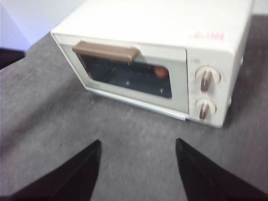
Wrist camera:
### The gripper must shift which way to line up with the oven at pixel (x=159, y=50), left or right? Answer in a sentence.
Pretty sure it's right.

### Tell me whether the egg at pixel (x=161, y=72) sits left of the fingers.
No.

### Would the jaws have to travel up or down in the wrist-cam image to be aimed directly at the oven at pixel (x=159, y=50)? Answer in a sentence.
The answer is up.

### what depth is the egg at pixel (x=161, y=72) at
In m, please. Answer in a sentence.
The egg at pixel (x=161, y=72) sits about 0.363 metres away.

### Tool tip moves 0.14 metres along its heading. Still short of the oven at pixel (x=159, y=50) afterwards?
Yes.

